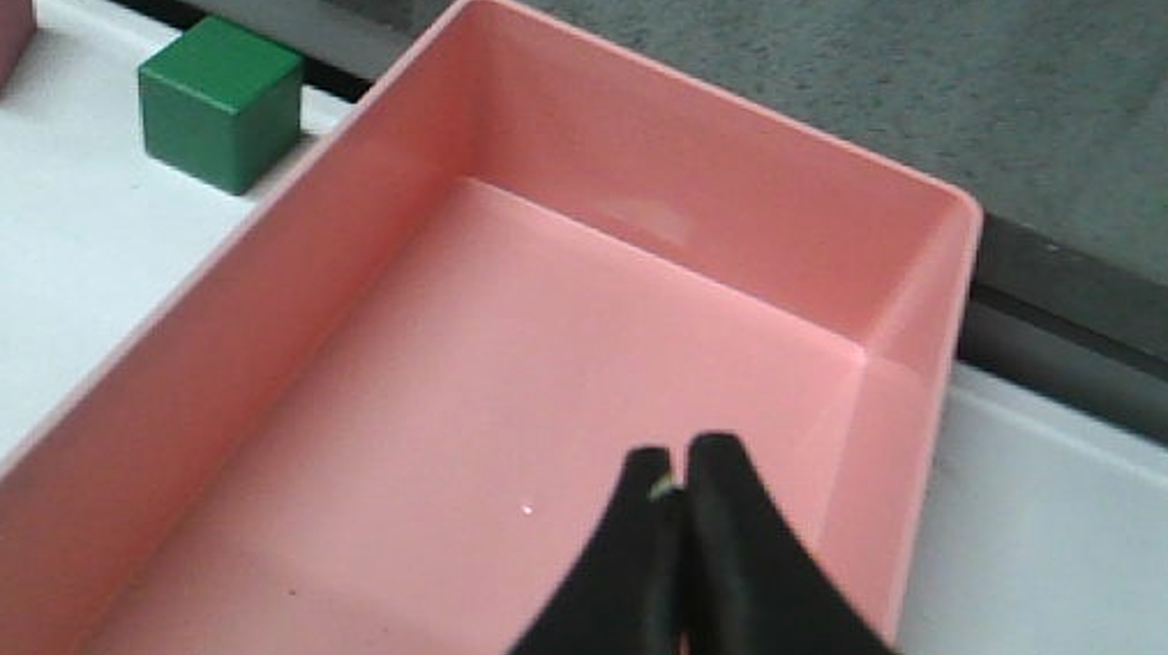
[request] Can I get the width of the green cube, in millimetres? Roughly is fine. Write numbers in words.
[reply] seventy-one millimetres
